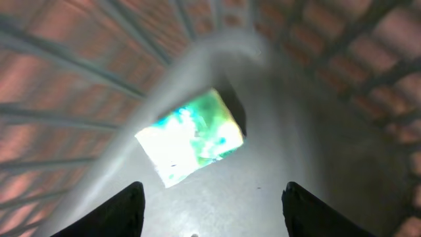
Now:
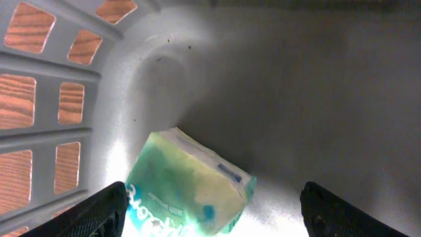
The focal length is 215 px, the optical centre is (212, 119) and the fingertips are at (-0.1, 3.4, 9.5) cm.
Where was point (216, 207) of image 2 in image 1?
[226, 139]
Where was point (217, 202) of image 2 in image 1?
[227, 137]
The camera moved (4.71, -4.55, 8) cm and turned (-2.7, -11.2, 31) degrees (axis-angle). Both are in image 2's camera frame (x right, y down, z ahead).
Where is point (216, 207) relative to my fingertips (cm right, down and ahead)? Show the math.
In image 1: (226, 139)
Lens distortion: small
With the camera's turn undone = (226, 139) rotated by (2.7, 11.2, -31) degrees = (273, 108)
Shift in y = 108 - 207 = -99 px
Pixels from centre = 108 - 119 = -11 px
Depth = (focal length * move down - pixels from centre * move ahead) / shift = (215 * (-4.55) - (-11) * 8) / (-99) = (-978.25 - (-88)) / (-99) = -890.25 / (-99) = 9.0 cm
Right of the camera = (x - centre x) * depth / focal length = (216 - 212) * 9.0 / 215 = 0.2 cm
Down from the camera = (y - centre y) * depth / focal length = (207 - 119) * 9.0 / 215 = 3.7 cm
From the fingertips = (right, down, depth) - fingertips = (0.2, 3.7, 9.0) - (-0.1, 3.4, 9.5) = (0.3, 0.3, -0.5) cm
Between the fingers? yes
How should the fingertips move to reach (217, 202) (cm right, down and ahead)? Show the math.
In image 1: (227, 137)
Lens distortion: small
With the camera's turn undone = (227, 137) rotated by (2.7, 11.2, -31) degrees = (273, 106)
Shift in y = 106 - 202 = -96 px
Pixels from centre = 106 - 119 = -13 px
Depth = (focal length * move down - pixels from centre * move ahead) / shift = (215 * (-4.55) - (-13) * 8) / (-96) = (-978.25 - (-104)) / (-96) = -874.25 / (-96) = 9.1 cm
Right of the camera = (x - centre x) * depth / focal length = (217 - 212) * 9.1 / 215 = 0.2 cm
Down from the camera = (y - centre y) * depth / focal length = (202 - 119) * 9.1 / 215 = 3.5 cm
From the fingertips = (right, down, depth) - fingertips = (0.2, 3.5, 9.1) - (-0.1, 3.4, 9.5) = (0.3, 0.1, -0.4) cm
Between the fingers? yes
